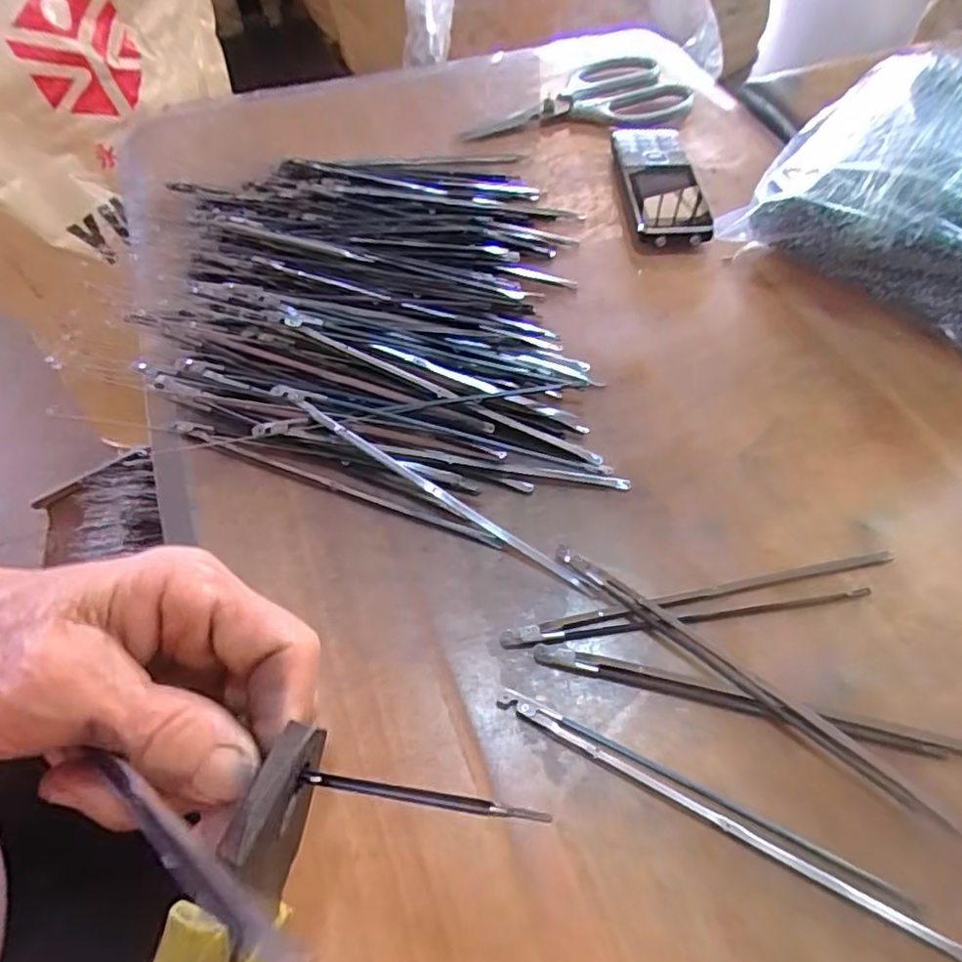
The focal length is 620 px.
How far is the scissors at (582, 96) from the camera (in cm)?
50.4
